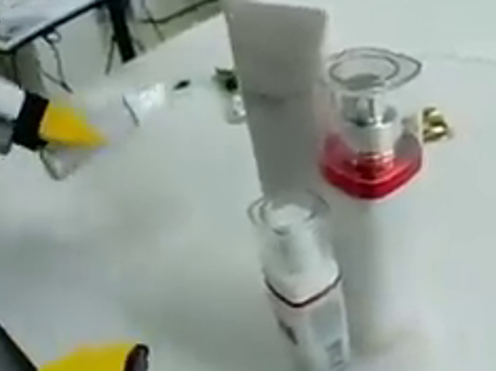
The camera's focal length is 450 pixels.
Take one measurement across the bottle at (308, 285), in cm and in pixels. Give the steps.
Actual span ≈ 3.2 cm
Opposite edges: (268, 294), (338, 280)
Apparent span = sqrt((338 - 268)^2 + (294 - 280)^2) = 71 px
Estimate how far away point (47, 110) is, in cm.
27.9
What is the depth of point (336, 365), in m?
0.224
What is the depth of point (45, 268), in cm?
32.2
